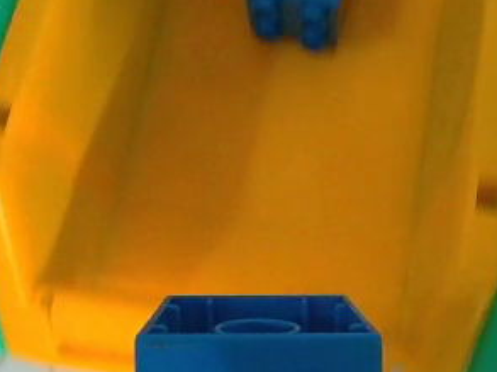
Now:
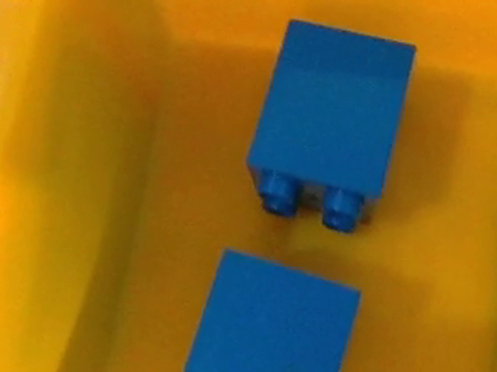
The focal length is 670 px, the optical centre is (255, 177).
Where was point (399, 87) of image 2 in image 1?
out of view
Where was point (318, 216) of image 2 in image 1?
[296, 41]
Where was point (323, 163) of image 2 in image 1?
out of view
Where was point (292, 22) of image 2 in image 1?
out of view
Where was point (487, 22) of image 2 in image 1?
out of view
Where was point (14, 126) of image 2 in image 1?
out of view
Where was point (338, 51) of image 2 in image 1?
out of view
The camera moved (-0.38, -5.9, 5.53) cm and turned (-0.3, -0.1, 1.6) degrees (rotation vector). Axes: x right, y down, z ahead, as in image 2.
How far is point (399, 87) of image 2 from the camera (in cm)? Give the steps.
Same point in image 1: out of view, so can't triangulate
Depth ~ 15.6 cm
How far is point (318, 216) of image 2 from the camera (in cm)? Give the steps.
Same point in image 1: (296, 41)
Lens distortion: small
Corrected for the turn = (296, 41) rotated by (0.3, 0.1, -1.6) degrees = (293, 36)
Parallax in y = 36 - 216 = -180 px
Pixels from centre = 36 - 177 = -141 px
Depth = (focal length * move down - pixels from centre * move ahead) / parallax = (670 * (-5.9) - (-141) * 5.53) / (-180) = (-3953 - (-779.73)) / (-180) = -3173.27 / (-180) = 17.6 cm
